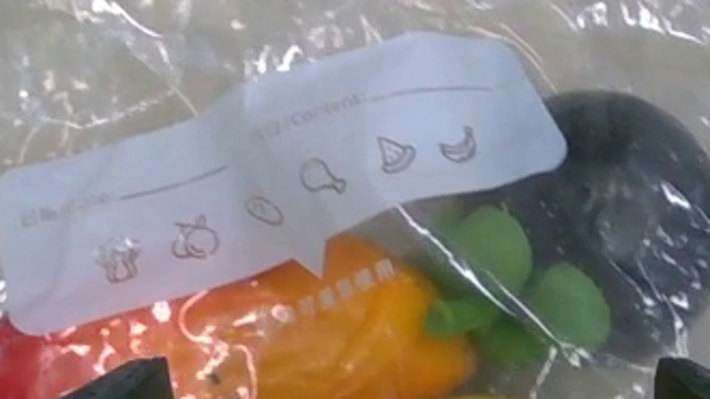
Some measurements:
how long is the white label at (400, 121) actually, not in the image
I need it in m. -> 0.119 m, roughly.
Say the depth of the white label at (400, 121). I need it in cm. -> The depth is 19.5 cm.
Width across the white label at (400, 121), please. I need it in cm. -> That'd be about 3.9 cm.
